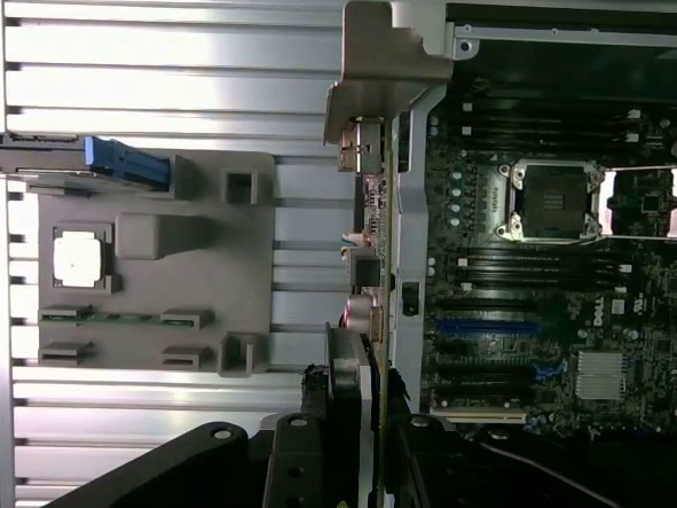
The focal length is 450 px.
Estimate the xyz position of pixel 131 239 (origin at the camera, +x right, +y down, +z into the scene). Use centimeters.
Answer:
(-12.9, -0.9, 27.8)

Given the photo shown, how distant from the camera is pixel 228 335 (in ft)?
1.37

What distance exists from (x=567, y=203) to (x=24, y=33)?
0.52 meters

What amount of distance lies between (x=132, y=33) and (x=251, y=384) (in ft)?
1.14

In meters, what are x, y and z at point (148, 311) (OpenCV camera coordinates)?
(-0.179, 0.054, 0.421)

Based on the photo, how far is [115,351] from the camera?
42.2 cm

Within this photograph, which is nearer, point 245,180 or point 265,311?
point 245,180

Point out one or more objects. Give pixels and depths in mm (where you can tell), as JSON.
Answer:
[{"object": "grey parts holder", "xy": [155, 264]}, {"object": "motherboard", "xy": [538, 282], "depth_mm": 414}, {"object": "gpu", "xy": [375, 212]}]

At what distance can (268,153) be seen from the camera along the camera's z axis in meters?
0.42

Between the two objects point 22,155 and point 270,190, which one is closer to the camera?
point 22,155

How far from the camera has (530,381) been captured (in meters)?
0.42

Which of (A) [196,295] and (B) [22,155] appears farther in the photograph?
(A) [196,295]

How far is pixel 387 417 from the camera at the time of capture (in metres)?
0.12

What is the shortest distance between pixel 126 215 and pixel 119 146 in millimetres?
47

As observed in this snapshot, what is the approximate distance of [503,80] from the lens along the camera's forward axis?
1.195 feet

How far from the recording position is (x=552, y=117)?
0.40 m

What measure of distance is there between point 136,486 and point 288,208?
35.7 centimetres

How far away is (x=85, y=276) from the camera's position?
0.40m
